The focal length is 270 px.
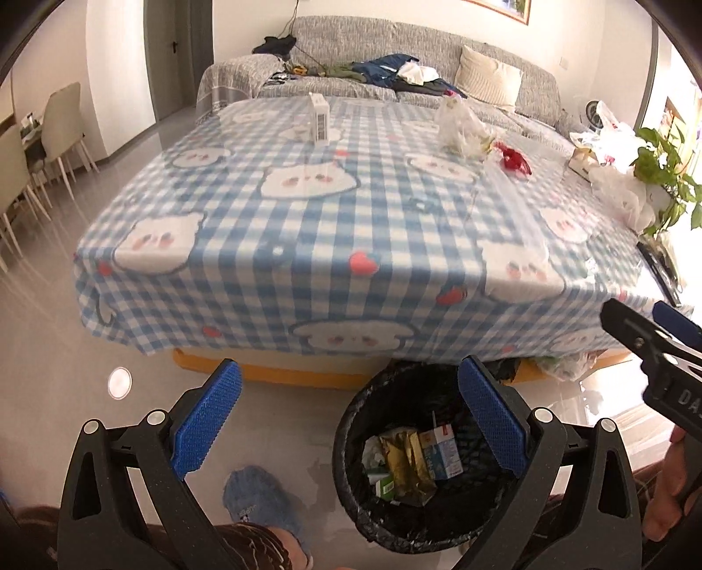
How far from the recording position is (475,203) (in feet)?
0.885

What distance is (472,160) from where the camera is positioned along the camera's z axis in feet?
1.172

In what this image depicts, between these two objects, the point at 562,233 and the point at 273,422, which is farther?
the point at 273,422

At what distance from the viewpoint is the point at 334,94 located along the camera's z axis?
939 millimetres

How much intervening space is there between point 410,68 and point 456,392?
4.735 ft

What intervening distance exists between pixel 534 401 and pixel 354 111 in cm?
85.5

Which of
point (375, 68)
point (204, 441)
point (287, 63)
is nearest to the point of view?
point (204, 441)

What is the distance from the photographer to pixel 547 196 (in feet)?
1.064

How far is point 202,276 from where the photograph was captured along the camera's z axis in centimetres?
20.1

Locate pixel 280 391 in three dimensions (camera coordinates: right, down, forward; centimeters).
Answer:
(-15.6, 23.7, 57.4)

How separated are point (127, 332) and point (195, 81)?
3697 millimetres

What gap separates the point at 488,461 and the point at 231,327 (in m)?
0.430

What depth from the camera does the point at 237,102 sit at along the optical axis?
1.773ft

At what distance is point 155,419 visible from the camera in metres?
0.061

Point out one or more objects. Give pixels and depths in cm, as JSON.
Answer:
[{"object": "white carton", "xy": [318, 118], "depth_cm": 29.4}, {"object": "red wrapper", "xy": [513, 159], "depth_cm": 35.2}, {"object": "black-lined trash bin", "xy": [351, 443], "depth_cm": 31.4}]

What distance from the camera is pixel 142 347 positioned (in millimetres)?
276

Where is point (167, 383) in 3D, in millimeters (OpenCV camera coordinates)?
(-465, 246, 547)

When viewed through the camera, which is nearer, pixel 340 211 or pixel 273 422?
pixel 340 211
